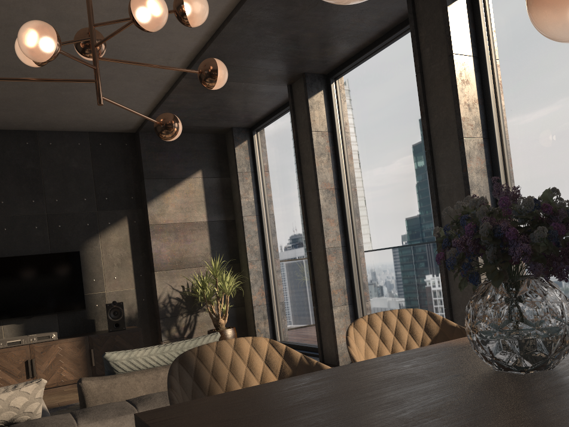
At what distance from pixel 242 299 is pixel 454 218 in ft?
20.7

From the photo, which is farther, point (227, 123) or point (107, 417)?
point (227, 123)

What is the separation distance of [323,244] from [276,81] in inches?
70.3

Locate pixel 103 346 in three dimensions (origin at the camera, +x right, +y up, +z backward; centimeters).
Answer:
(-208, -152, -598)

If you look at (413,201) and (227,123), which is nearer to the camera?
(413,201)

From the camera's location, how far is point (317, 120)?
5.51 meters

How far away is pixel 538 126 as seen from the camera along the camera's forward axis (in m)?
3.56

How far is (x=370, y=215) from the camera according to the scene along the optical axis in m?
5.16

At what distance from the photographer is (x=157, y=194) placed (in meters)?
6.90

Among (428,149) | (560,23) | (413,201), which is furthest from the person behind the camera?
(413,201)

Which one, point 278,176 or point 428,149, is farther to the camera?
point 278,176

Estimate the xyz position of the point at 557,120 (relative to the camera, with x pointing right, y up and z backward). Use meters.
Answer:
(1.75, 0.60, -3.44)

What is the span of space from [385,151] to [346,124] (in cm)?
67

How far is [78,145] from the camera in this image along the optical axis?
22.1 ft

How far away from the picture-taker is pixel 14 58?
4.57 m

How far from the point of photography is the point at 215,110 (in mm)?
6405

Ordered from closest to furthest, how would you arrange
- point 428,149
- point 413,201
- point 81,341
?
point 428,149 → point 413,201 → point 81,341

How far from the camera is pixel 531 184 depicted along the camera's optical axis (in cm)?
361

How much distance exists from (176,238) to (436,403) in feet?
20.5

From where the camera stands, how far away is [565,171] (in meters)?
3.40

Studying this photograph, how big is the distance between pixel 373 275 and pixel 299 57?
86.4 inches

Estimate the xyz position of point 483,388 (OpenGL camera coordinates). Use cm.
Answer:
(37, -33, -97)

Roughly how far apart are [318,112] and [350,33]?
976 millimetres
